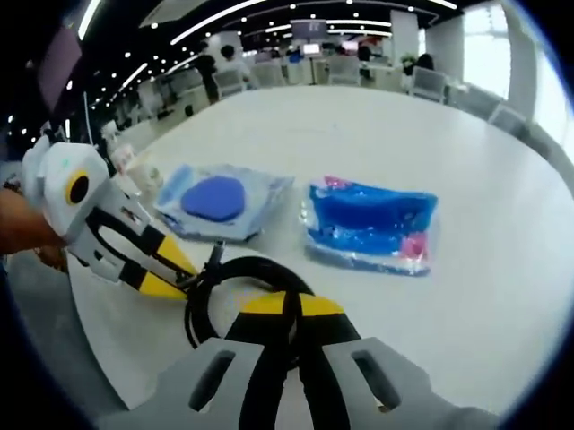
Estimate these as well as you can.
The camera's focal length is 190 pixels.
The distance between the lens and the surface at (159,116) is 360.7 centimetres.
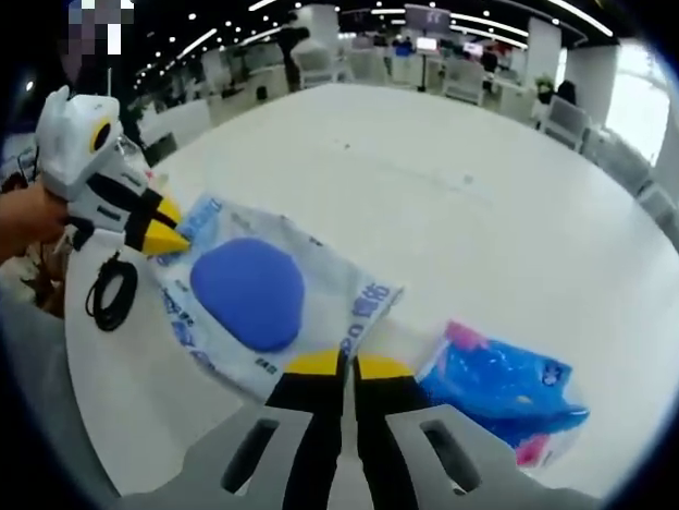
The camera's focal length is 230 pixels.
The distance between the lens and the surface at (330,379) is 8.0 centimetres.
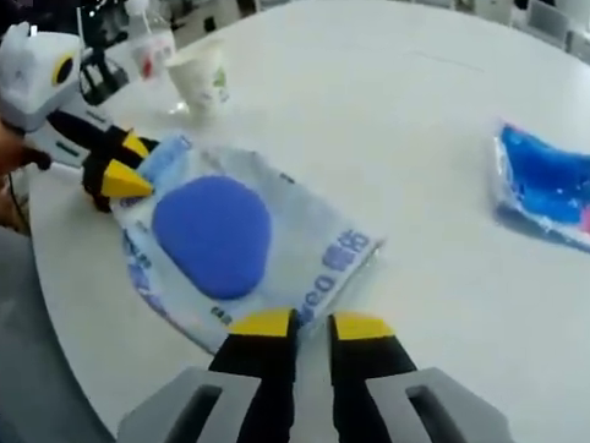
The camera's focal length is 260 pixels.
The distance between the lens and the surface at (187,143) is 22.6 centimetres.
